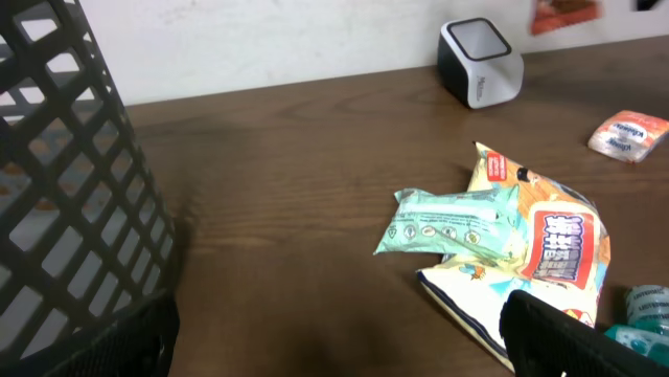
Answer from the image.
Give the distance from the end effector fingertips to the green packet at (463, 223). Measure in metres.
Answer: 0.217m
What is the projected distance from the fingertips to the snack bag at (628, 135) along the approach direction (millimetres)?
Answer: 287mm
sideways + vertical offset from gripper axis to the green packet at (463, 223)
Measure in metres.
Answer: 0.106m right, 0.079m down
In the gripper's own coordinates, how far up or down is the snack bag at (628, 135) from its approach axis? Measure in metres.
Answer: 0.037m down
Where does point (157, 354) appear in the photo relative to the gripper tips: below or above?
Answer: below
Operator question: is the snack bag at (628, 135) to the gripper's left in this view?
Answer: no
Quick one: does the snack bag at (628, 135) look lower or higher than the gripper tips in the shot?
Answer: higher
